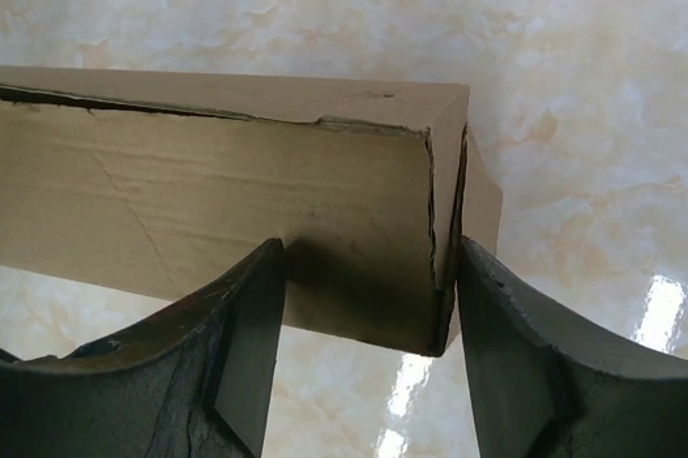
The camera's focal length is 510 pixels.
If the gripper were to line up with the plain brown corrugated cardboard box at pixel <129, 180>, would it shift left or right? left
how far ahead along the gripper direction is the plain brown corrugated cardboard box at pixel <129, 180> 2.5cm
